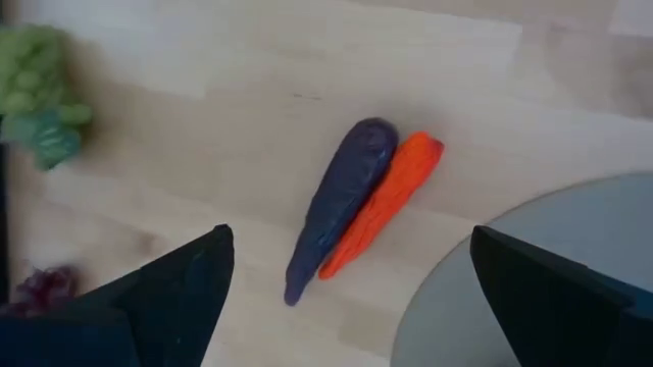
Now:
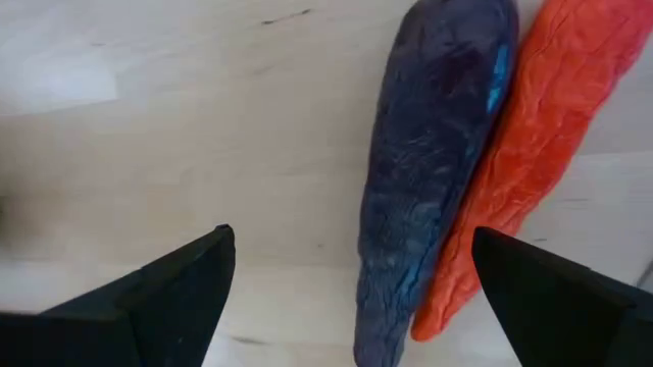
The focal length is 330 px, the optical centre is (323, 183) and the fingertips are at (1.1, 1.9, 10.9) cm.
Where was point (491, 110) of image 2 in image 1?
[377, 172]
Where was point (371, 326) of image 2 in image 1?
[299, 259]
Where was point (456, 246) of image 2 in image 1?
[351, 229]
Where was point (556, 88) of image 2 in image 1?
[404, 172]
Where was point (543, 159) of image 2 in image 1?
[391, 203]
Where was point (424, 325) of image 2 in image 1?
[326, 270]
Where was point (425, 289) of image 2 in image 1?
[332, 248]
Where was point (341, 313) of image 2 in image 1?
[285, 248]
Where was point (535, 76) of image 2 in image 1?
[397, 165]
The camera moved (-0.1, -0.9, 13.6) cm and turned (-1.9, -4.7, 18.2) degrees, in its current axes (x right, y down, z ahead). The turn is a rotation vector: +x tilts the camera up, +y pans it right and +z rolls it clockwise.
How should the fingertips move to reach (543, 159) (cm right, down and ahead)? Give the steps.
Match in image 1: (391, 203)
Lens distortion: small
With the camera's turn undone = (391, 203) rotated by (1.9, 4.7, -18.2) degrees = (420, 166)
Parallax in x = 420 - 543 = -123 px
Pixels from centre = 420 - 323 = 97 px
Depth = (focal length · move right - pixels from centre · move ahead) / parallax = (330 · (-0.1) - 97 · 13.6) / (-123) = (-33 - 1319.2) / (-123) = -1352.2 / (-123) = 11.0 cm
Right of the camera = (x - centre x) · depth / focal length = (543 - 323) · 11.0 / 330 = 7.3 cm
Down from the camera = (y - centre y) · depth / focal length = (159 - 183) · 11.0 / 330 = -0.8 cm
Offset = (right, down, depth) - fingertips = (7.3, -0.8, 11.0) - (1.1, 1.9, 10.9) = (6.2, -2.7, 0.1) cm
Would the fingertips close on that exact spot? no
